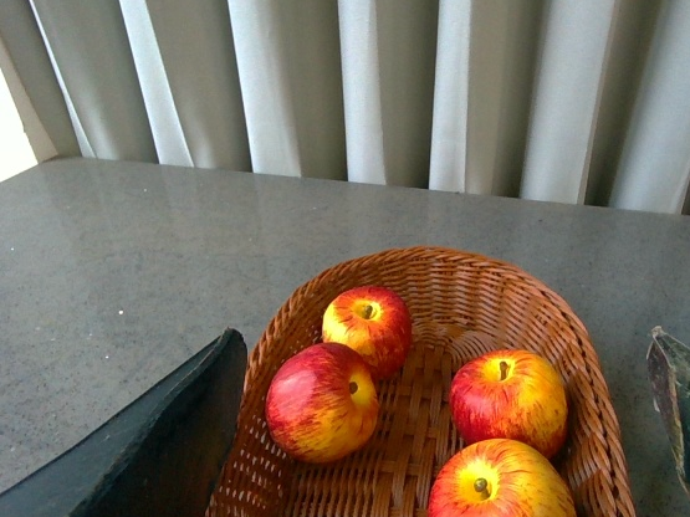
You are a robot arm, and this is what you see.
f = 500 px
Input: Give me the width of the apple at (321, 403), please. (Unit: mm) Leave out the unit.
Output: 71
Input: Need depth of the basket from the camera. (Unit: mm) Leave out the unit.
Output: 444
